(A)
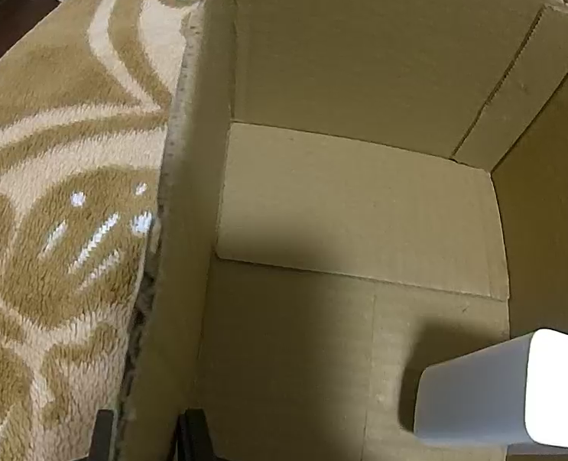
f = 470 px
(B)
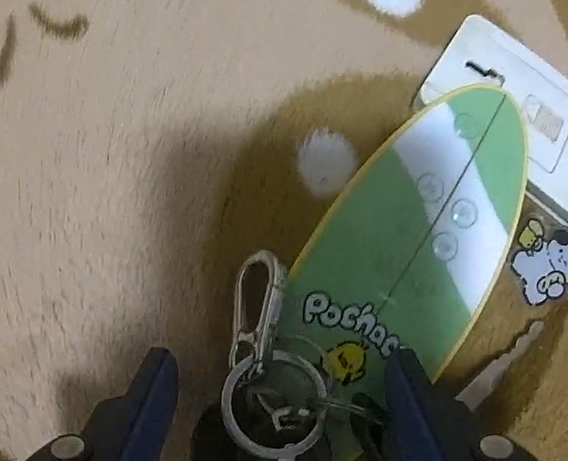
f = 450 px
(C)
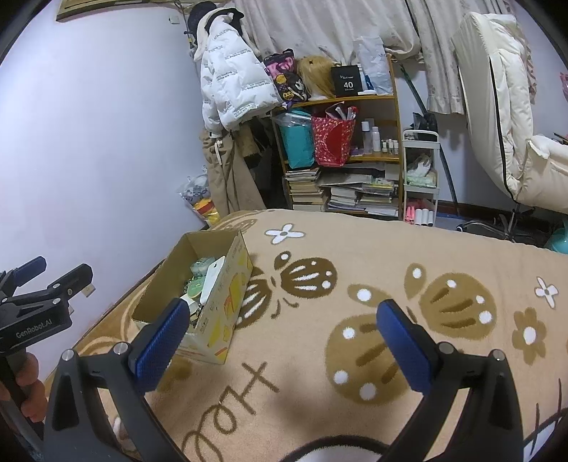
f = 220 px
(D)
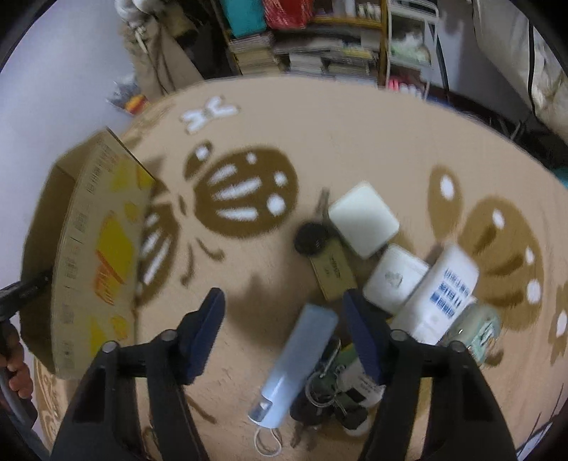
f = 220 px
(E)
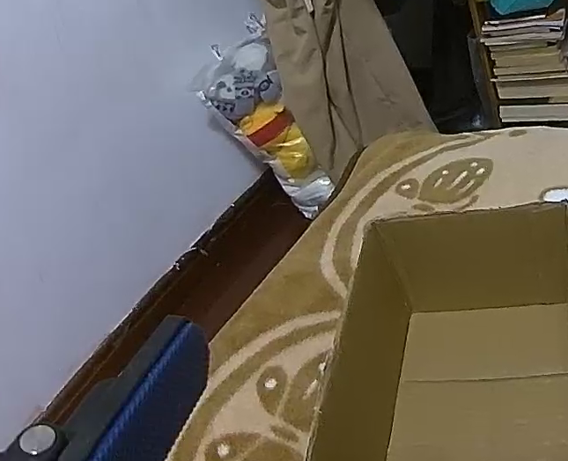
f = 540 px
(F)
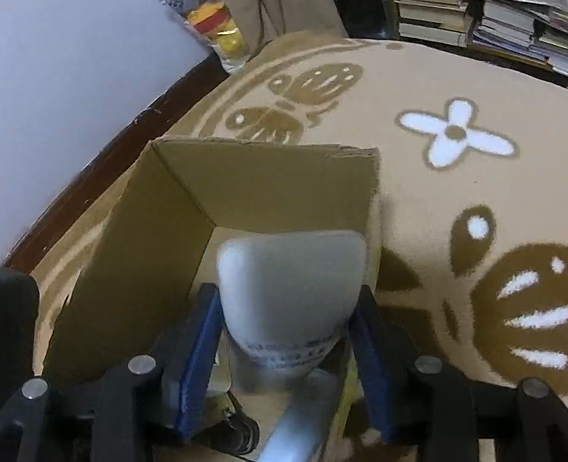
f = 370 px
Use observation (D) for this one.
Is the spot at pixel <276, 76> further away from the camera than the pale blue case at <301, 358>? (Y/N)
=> Y
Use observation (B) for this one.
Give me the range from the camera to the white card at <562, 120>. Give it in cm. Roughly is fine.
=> 14
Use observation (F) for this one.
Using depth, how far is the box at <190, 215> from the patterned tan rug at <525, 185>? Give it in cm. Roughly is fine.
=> 27
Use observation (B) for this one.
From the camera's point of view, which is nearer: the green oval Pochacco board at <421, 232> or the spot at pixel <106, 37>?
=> green oval Pochacco board at <421, 232>
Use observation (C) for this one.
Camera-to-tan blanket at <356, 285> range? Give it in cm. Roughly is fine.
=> 39
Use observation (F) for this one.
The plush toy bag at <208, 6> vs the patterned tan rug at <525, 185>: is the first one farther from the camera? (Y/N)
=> Y
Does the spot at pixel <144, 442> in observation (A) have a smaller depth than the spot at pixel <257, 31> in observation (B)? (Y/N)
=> Y
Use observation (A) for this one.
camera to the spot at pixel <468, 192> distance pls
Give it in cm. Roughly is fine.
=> 21
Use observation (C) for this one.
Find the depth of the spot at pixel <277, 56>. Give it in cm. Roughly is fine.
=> 89
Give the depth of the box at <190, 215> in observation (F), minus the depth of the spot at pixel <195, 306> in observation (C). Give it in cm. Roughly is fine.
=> -13
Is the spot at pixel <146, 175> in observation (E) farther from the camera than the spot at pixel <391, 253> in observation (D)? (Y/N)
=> Y
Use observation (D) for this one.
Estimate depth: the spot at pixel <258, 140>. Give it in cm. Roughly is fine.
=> 25
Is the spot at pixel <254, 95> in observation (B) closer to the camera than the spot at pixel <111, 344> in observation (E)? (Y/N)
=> Y
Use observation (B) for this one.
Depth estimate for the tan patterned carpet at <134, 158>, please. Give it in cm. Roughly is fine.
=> 14
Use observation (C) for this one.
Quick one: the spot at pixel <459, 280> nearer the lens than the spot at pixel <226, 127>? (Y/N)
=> Y
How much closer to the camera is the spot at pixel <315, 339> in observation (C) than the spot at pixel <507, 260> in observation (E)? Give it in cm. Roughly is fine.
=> 5
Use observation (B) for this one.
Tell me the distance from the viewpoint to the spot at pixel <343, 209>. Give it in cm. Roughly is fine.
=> 13
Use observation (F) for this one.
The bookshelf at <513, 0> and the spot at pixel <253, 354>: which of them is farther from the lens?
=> bookshelf at <513, 0>
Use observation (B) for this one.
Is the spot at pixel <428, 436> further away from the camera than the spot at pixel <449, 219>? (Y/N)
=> N
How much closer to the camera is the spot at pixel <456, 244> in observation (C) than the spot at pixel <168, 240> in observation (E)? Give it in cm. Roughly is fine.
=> 93
